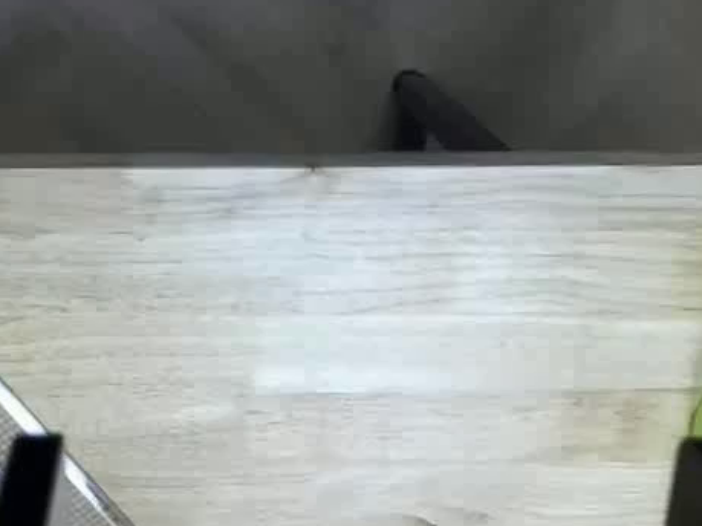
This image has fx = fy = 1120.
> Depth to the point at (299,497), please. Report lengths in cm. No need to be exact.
70 centimeters.
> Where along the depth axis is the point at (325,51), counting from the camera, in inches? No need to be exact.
51 inches.
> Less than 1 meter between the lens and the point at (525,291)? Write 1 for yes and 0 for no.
1
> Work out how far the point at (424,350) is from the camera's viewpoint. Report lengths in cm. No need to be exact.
67 centimeters.
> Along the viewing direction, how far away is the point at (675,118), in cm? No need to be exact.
142 centimeters.
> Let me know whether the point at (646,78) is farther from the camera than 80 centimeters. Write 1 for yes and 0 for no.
1
